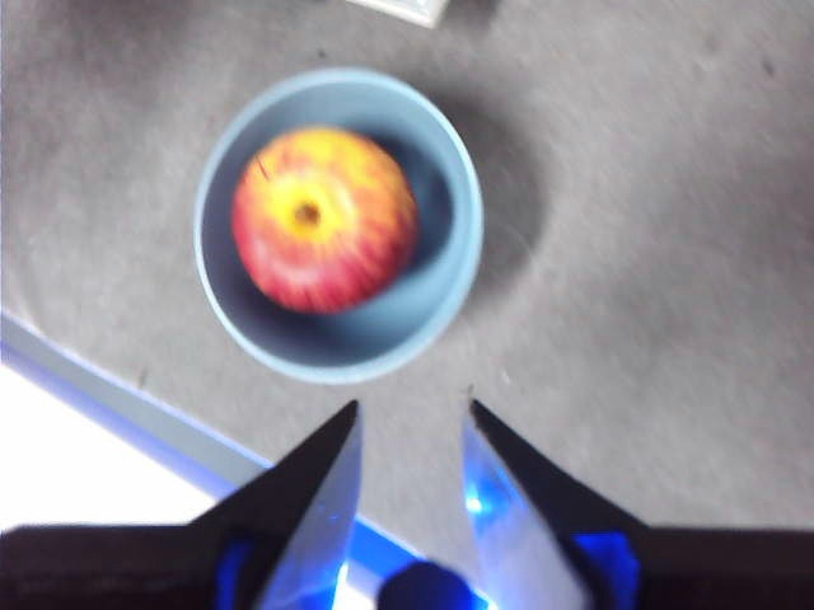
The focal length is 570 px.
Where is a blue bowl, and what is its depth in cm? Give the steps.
Pixel: (351, 346)
Edges: (338, 69), (338, 383)
Span in the image = 383 - 69 = 314 px
Real span ~ 12.5 cm
Depth = focal length * real span / span in the image = 570 * 12.5 / 314 = 22.7 cm
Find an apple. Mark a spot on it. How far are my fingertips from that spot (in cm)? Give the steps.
Where the fingertips would meet: at (416, 413), depth ~ 13.4 cm
Apple: at (323, 203), depth ~ 21.9 cm
Forward = object depth - fingertip depth = 21.9 - 13.4 = 8.5 cm
Right of the fingertips ~ -3.6 cm
Down from the fingertips ~ -6.4 cm
Total distance = sqrt(forward**2 + right**2 + down**2) = sqrt(8.5**2 + (-3.6)**2 + (-6.4)**2) = 11.2 cm
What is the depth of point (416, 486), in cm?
27.0
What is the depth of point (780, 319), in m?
0.235
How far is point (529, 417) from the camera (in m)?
0.258
